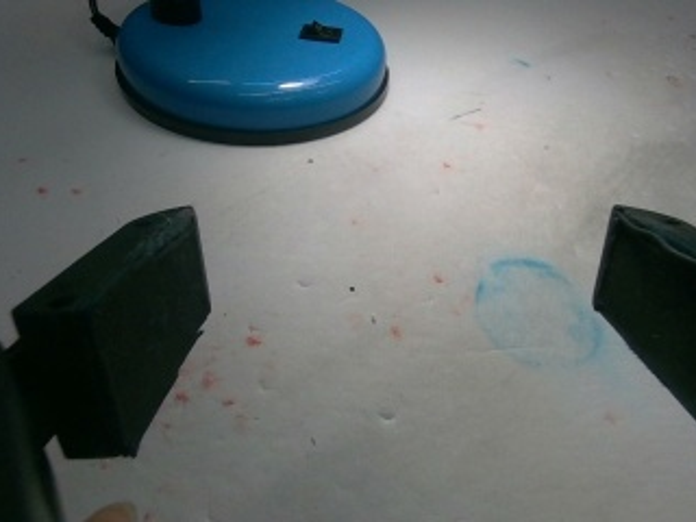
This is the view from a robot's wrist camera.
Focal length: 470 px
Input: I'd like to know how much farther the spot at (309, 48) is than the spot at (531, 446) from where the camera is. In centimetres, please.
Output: 10.9 cm
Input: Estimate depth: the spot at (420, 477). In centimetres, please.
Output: 12.6 cm
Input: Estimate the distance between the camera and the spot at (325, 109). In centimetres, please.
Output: 22.6 cm
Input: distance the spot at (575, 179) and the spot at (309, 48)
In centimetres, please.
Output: 14.8 cm
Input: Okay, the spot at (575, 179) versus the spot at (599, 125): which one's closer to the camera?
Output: The spot at (575, 179)
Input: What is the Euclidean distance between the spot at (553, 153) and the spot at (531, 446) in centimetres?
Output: 16.0 cm
